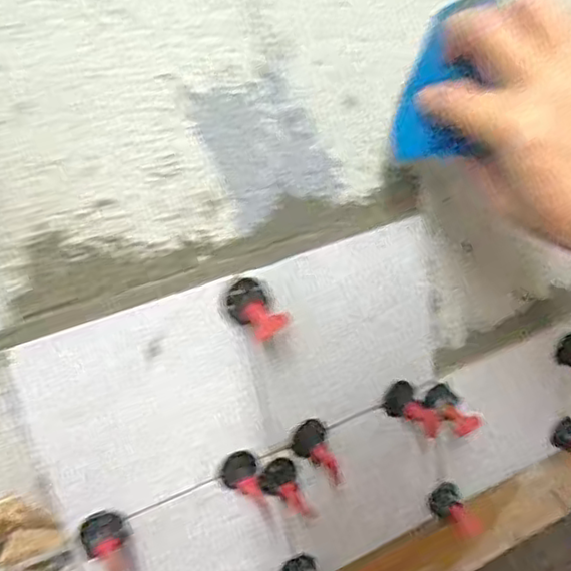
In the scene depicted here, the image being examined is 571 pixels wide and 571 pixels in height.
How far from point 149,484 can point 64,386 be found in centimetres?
10.1

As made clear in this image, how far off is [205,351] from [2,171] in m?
0.160

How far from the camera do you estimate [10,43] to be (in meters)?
0.355

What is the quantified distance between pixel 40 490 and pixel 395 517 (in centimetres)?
31.1

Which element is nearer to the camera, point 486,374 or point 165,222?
point 165,222

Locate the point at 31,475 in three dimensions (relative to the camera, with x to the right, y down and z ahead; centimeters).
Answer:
(-15.9, 11.9, 42.5)

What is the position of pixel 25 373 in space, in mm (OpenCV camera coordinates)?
(-149, 51, 392)

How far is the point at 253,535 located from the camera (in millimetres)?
515

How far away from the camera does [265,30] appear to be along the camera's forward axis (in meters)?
0.407

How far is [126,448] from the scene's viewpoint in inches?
17.35

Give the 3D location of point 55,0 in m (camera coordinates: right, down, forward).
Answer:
(-0.119, -0.148, 0.355)

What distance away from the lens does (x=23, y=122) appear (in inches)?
14.61

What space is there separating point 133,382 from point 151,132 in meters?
0.154

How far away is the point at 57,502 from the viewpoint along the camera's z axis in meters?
0.436

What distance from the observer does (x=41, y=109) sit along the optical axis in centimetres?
37.2

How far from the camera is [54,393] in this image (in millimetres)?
403

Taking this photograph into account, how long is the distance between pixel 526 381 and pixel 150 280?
0.397 meters

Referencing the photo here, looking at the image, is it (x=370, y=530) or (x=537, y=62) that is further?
(x=370, y=530)

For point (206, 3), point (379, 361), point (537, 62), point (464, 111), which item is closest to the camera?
point (537, 62)

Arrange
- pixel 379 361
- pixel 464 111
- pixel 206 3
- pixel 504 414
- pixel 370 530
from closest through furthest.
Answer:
pixel 464 111, pixel 206 3, pixel 379 361, pixel 370 530, pixel 504 414

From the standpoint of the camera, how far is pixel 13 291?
0.399 m

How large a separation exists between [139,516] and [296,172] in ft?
0.849
